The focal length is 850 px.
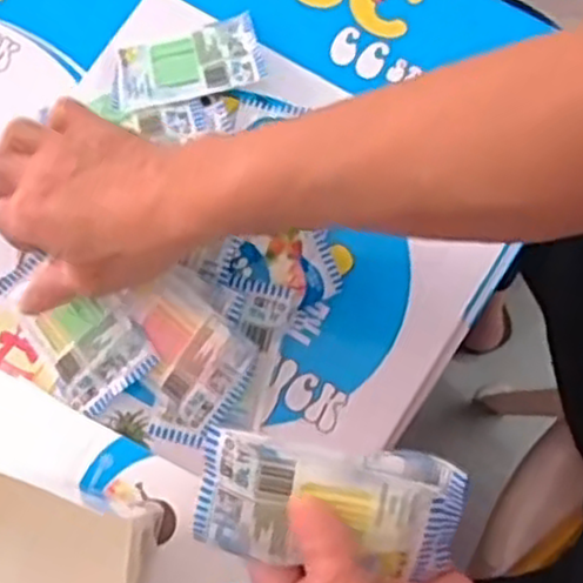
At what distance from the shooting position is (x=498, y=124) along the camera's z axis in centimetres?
34.8

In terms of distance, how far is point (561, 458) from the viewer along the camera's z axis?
2.063 feet

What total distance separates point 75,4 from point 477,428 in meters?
0.716

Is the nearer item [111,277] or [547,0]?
[111,277]

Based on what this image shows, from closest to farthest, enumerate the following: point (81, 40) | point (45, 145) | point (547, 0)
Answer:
point (45, 145) < point (81, 40) < point (547, 0)

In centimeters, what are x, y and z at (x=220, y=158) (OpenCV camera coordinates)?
(-3.4, -6.4, 40.2)

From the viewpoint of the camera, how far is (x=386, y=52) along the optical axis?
561 millimetres

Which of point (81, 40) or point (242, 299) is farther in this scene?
point (81, 40)

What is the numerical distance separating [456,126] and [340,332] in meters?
0.320

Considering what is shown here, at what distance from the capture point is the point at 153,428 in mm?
502

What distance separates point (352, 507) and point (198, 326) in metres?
0.171

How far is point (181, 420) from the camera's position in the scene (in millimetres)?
498

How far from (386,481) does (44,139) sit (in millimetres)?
266

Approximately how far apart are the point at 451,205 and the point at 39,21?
1.151 ft

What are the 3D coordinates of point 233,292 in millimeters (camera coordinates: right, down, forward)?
(-34, 0, 492)

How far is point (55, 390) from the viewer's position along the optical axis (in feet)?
1.660

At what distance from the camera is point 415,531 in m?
0.358

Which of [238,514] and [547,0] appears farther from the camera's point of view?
[547,0]

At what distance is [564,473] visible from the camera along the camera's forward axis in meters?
0.623

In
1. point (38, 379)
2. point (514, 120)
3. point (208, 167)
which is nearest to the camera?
point (514, 120)

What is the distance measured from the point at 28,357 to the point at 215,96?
20.3 centimetres

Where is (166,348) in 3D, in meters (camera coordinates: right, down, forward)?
(-0.073, 0.033, 0.493)

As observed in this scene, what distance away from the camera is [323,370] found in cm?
66.4
